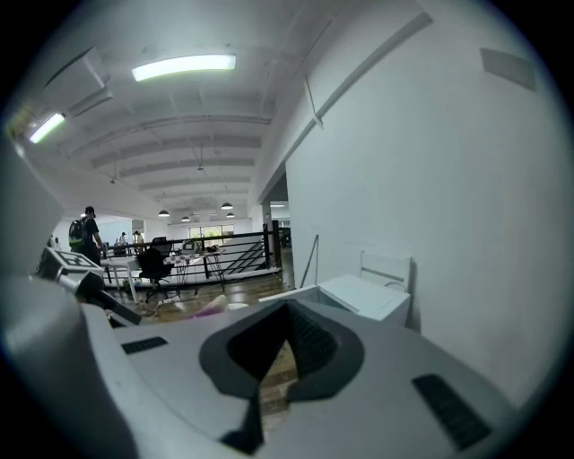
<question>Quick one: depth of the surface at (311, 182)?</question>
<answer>Roughly 4.5 ft</answer>
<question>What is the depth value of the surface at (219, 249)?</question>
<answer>Roughly 7.4 ft</answer>
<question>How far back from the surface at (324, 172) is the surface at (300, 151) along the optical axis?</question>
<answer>Roughly 1.2 ft</answer>
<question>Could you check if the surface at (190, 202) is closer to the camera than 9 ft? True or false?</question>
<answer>False</answer>
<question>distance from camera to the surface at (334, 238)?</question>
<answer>Roughly 3.6 ft</answer>
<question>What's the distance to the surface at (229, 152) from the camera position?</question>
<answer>Roughly 11.7 ft</answer>
